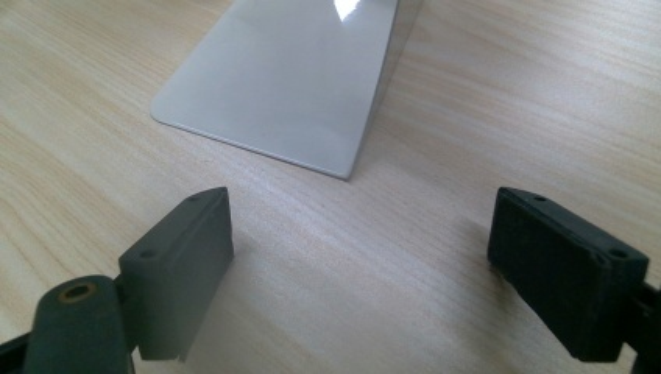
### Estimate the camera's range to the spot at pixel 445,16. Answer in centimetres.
15.9

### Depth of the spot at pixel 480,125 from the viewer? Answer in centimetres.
12.8

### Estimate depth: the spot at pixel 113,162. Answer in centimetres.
12.1

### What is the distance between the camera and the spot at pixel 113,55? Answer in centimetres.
14.8

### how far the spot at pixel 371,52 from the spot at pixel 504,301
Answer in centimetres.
10.9

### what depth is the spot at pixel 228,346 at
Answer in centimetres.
9.2

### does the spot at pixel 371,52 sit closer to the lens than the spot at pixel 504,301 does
No.

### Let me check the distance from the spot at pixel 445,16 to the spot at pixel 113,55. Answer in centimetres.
15.2

